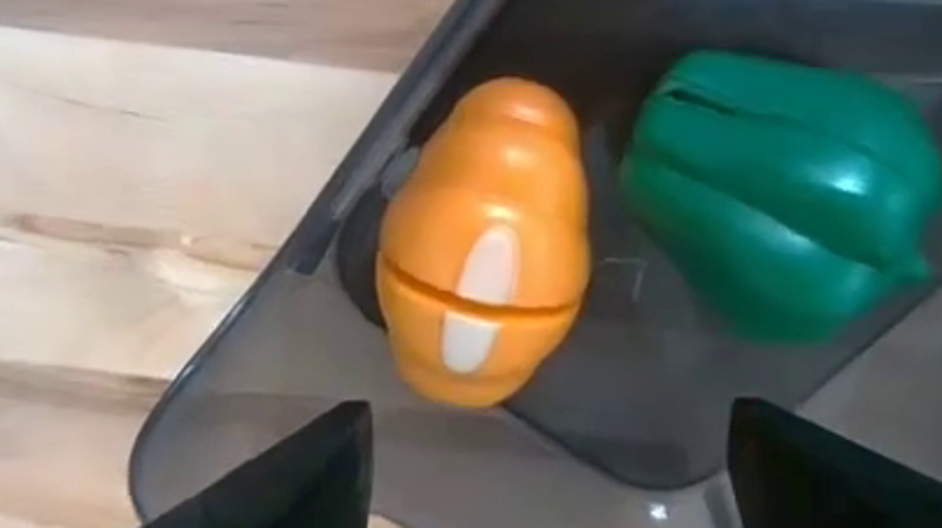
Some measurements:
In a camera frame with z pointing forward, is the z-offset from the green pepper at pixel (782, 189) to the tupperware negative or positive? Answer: positive
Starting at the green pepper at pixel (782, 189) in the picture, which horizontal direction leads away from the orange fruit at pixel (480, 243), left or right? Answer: right
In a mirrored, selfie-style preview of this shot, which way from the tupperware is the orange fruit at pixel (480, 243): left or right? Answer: left
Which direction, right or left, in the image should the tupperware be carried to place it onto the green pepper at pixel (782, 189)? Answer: right
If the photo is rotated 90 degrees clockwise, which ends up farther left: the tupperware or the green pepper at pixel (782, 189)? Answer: the tupperware
